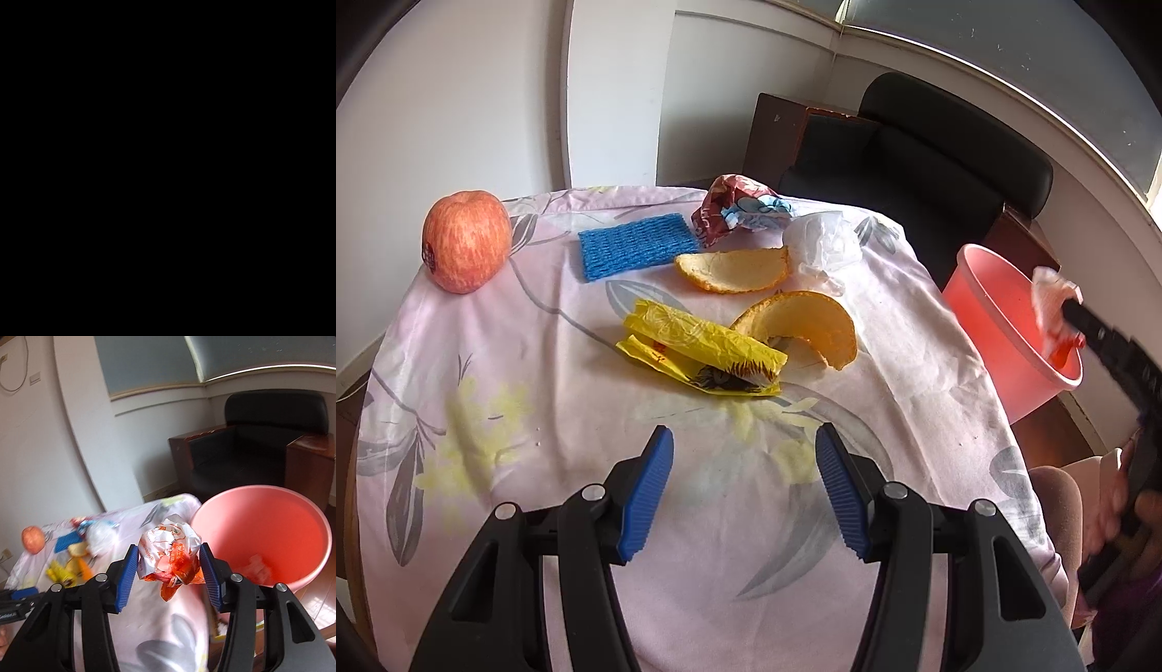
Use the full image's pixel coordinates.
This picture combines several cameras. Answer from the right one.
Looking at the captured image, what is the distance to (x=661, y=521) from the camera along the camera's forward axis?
0.412ft

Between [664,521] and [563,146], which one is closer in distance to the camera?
[664,521]

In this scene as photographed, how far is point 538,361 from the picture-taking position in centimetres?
15.8

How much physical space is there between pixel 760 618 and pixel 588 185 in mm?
957

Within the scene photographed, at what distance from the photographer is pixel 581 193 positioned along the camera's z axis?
25.1 cm

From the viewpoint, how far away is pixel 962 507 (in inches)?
5.74

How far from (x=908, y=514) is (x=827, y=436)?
1.80 inches

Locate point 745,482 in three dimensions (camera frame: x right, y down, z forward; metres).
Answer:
(-0.001, 0.064, 0.145)

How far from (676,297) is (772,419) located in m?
0.105

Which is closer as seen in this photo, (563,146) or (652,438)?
(652,438)

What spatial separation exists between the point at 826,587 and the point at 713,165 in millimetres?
1451

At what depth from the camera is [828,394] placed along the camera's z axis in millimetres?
187

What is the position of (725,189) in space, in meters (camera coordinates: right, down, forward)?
(-0.015, -0.112, 0.200)

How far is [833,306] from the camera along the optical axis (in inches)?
6.99

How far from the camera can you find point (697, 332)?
0.166m

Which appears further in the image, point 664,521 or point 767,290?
point 767,290

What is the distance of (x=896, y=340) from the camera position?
0.229 metres

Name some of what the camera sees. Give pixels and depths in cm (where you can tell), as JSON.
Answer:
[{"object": "blue foam net", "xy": [638, 245]}, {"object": "white plastic bag", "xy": [825, 242], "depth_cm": 20.0}, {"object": "yellow wrapper", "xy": [697, 351], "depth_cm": 16.5}, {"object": "crumpled red snack bag", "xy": [736, 206], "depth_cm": 21.6}, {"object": "pink bin", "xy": [1002, 331], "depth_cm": 22.2}, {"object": "table", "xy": [697, 516], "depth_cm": 13.0}]
